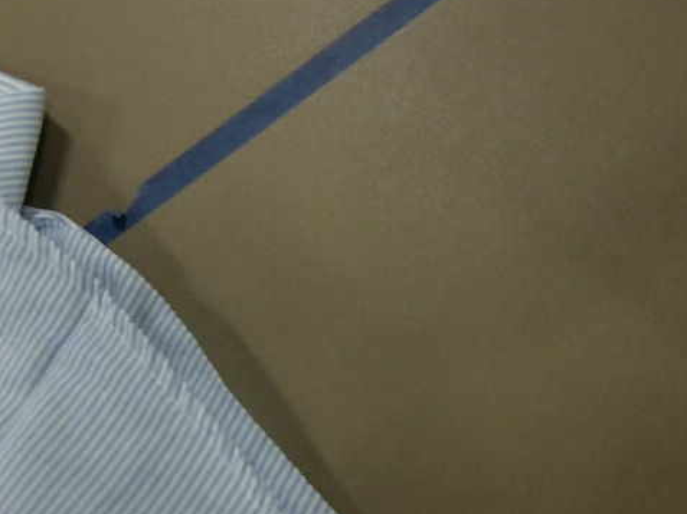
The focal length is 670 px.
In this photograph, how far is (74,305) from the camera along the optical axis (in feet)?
0.587

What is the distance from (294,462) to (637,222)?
4.26 inches

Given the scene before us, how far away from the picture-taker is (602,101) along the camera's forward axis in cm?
18.1

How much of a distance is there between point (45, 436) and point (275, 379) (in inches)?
2.40

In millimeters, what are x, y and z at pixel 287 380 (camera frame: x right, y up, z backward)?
(-15, -33, -177)

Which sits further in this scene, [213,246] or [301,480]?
[213,246]

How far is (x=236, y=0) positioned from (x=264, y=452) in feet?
0.462

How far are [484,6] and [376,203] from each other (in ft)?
0.220

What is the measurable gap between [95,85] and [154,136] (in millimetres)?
30

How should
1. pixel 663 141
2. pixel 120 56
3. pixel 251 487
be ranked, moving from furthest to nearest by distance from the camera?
pixel 120 56
pixel 663 141
pixel 251 487

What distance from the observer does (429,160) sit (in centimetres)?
18.7

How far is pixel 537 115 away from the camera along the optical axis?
0.184 metres

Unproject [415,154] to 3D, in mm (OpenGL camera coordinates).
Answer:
(20, 29, -189)

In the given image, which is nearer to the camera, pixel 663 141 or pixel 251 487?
pixel 251 487

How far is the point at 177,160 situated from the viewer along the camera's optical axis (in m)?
0.204

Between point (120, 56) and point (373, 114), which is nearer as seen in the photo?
point (373, 114)

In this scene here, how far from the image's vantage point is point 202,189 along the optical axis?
199mm

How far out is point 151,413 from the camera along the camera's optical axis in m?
0.164

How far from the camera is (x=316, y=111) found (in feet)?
0.652

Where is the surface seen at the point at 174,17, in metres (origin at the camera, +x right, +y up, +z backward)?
(-0.054, 0.077, -0.219)

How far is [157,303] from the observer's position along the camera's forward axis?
175mm

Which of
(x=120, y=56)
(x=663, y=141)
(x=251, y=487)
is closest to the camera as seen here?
(x=251, y=487)

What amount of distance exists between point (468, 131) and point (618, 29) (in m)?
0.050
